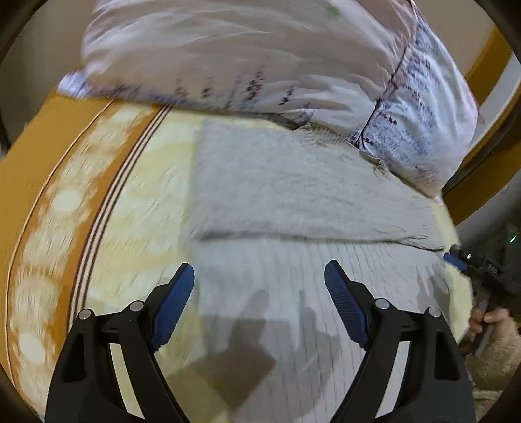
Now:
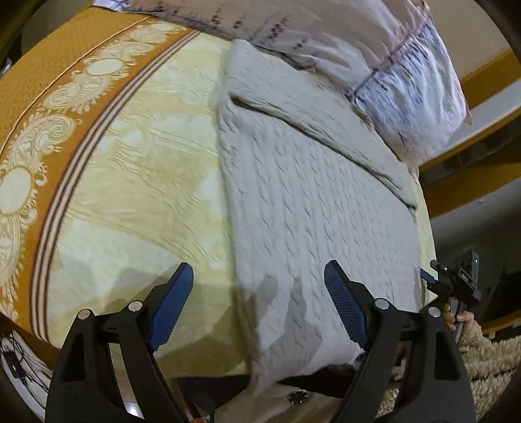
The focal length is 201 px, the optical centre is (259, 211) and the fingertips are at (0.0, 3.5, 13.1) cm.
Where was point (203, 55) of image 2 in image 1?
[170, 153]
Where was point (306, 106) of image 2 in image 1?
[303, 199]
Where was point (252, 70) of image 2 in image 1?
[228, 170]
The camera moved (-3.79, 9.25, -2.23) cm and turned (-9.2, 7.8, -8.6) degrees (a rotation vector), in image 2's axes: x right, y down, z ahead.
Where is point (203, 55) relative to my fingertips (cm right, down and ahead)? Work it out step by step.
Same point in image 1: (170, 153)
Lens distortion: too large to triangulate
Depth by eye ≈ 19.3 cm
Right of the camera ≈ -7.2 cm
Down from the camera ≈ -20.1 cm
From the fingertips = (right, down, depth) − fingertips = (-7.2, -20.1, 19.3) − (0.0, 3.5, 13.1) = (-7.2, -23.6, 6.2) cm
Would the fingertips close on that exact spot? no
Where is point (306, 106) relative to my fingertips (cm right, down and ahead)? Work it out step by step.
Same point in image 1: (303, 199)
Lens distortion: too large to triangulate
Depth by eye ≈ 25.5 cm
Right of the camera ≈ 6.8 cm
Down from the camera ≈ -15.1 cm
From the fingertips = (right, down, depth) − fingertips = (6.8, -15.1, 25.5) − (0.0, 3.5, 13.1) = (6.8, -18.6, 12.4) cm
Would the fingertips close on that exact spot? no
